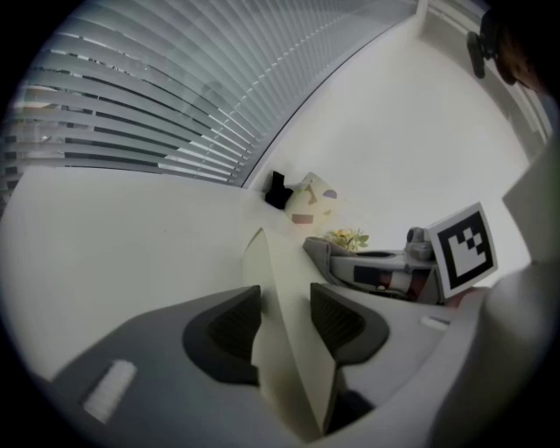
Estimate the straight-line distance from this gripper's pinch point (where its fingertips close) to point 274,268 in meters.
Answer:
0.025

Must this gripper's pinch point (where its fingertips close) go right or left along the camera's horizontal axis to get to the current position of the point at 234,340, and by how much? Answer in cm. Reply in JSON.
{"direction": "left", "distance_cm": 3.4}

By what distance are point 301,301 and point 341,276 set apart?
0.066 m

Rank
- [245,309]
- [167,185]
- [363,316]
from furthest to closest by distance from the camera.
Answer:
[167,185] → [245,309] → [363,316]

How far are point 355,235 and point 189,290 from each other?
50.9 centimetres

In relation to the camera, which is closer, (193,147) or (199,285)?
(199,285)

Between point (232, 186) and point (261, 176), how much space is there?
0.408ft

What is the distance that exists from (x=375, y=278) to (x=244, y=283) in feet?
0.481

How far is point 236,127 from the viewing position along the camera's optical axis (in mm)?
283

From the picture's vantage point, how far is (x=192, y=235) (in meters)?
0.150

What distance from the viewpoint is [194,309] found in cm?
5.1

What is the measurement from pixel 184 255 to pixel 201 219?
0.254 feet

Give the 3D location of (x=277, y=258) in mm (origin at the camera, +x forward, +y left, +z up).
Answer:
(129, 4, -35)

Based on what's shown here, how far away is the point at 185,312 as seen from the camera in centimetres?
4.7

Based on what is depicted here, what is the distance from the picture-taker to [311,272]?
152 mm

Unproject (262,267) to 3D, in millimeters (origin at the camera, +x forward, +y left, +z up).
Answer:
(129, 19, -44)

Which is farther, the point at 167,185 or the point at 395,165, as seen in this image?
the point at 395,165

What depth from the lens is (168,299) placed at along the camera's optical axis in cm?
8.0

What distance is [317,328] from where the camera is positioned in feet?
0.275

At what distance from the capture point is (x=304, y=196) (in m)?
0.459

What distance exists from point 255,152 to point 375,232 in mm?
609

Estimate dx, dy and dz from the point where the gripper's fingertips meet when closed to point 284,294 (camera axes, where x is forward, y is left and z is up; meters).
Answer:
(0.002, 0.005, -0.011)

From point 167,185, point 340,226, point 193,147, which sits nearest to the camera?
point 167,185

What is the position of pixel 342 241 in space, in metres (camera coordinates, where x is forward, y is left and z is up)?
(0.466, -0.227, -0.069)

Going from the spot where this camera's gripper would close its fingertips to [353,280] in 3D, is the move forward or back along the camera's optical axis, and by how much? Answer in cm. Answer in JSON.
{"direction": "forward", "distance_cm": 2.5}

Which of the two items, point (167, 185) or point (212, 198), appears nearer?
point (167, 185)

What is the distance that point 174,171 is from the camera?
23.5cm
